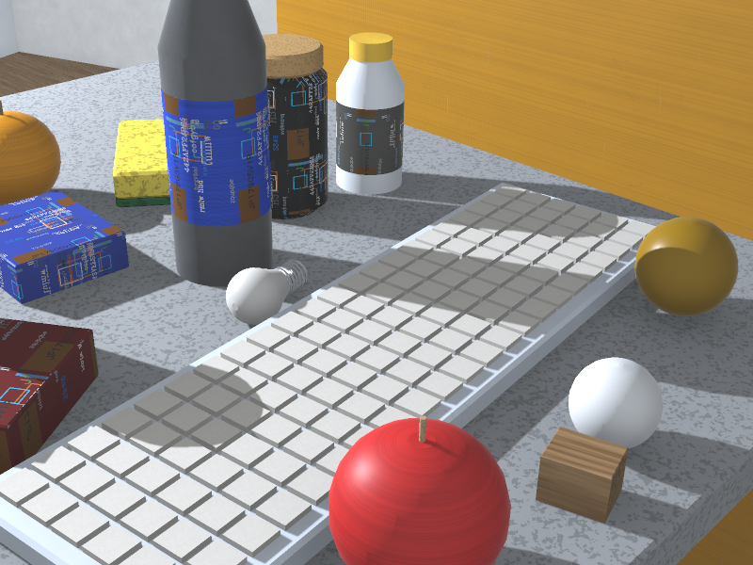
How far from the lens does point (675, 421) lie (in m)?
0.50

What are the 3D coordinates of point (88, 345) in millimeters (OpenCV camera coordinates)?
(-144, 31, 515)

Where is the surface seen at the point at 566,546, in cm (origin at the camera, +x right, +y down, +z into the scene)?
(7.8, 10.9, 42.5)

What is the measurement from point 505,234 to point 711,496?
0.779 feet

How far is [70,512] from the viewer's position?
16.27 inches

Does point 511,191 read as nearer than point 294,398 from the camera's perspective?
No

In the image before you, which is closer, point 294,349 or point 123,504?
point 123,504

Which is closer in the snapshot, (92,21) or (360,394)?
(360,394)

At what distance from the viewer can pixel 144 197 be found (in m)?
0.72

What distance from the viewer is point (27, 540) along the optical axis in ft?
1.33

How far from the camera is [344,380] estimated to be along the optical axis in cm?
50.0

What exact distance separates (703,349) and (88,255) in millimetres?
358

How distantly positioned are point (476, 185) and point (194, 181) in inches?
9.85

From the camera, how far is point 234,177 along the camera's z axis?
58.7 cm

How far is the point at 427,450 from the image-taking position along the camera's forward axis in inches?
14.80

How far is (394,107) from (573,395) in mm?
311

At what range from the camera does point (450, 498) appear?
0.36 metres
